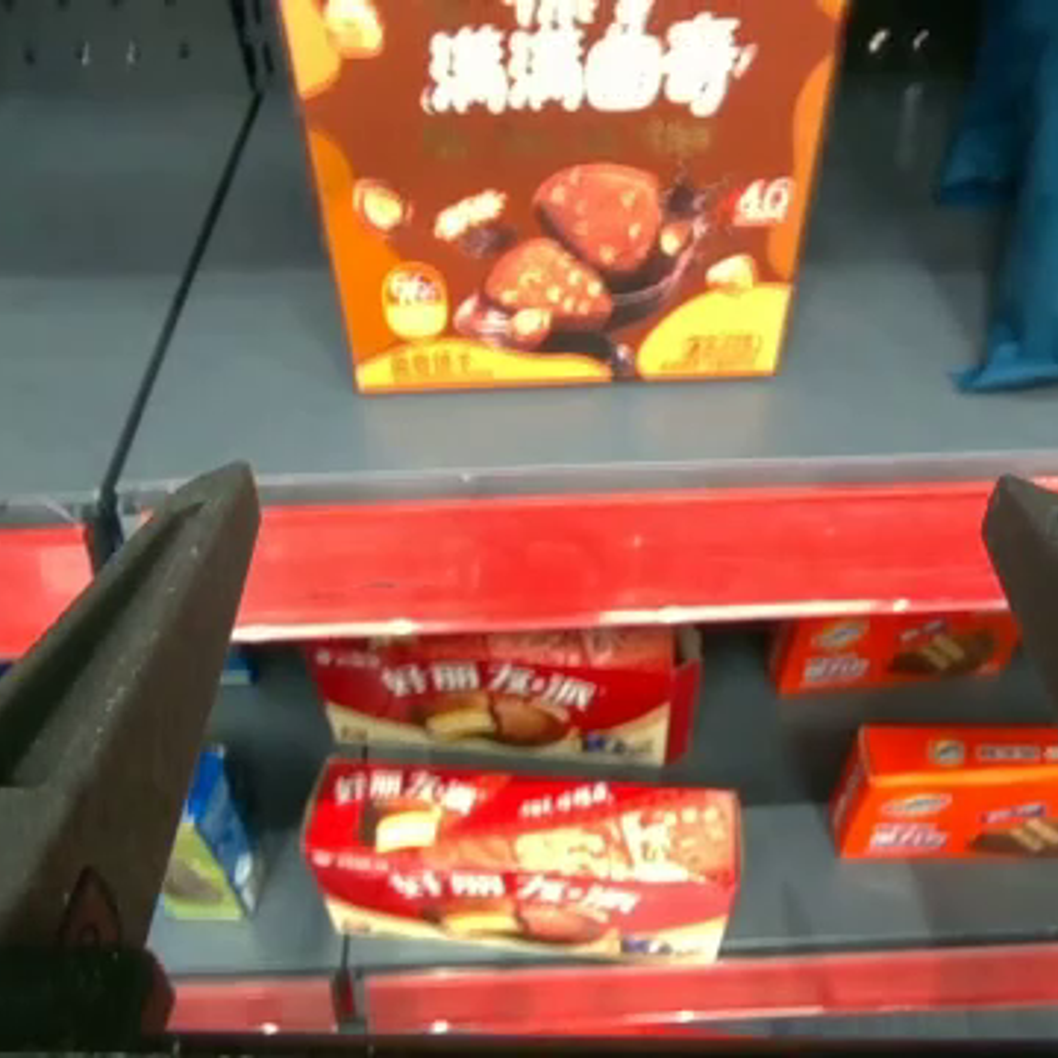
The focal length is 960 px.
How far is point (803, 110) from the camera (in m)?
0.24
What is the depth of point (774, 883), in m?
0.63
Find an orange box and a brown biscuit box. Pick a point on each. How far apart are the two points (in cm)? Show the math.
Orange box: at (953, 792), depth ≈ 58.2 cm
Brown biscuit box: at (568, 142), depth ≈ 24.8 cm
Difference across the image ≈ 35.3 cm
Depth difference = 58.2 - 24.8 = 33.4 cm
Straight-line distance = sqrt(difference across the image^2 + depth difference^2) = sqrt(35.3^2 + 33.4^2) = 48.6 cm
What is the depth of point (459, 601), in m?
0.30
